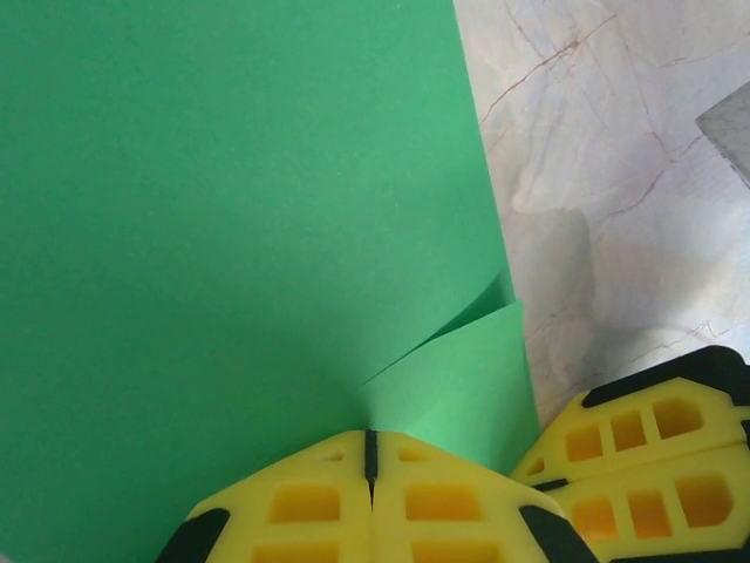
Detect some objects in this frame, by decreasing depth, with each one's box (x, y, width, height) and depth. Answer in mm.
green paper sheet: [362, 303, 177, 170], 106 mm
green paper sheet: [0, 0, 513, 563], 62 mm

